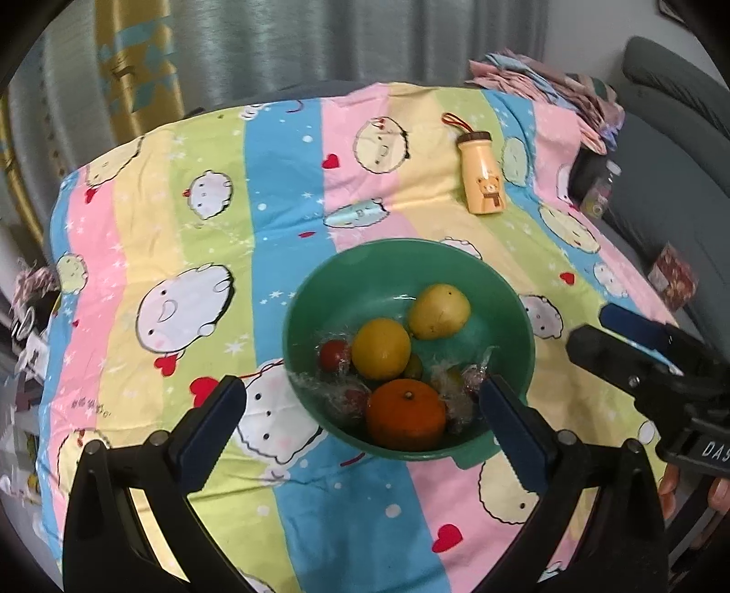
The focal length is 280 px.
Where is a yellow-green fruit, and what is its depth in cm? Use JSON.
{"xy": [439, 311], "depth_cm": 25.8}
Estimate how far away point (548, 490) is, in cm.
4.6
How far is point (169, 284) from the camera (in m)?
0.347
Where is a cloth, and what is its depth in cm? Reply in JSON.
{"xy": [292, 184], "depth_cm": 39.3}
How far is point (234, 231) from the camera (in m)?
0.405
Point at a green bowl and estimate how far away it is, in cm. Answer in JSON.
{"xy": [376, 278], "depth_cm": 29.5}
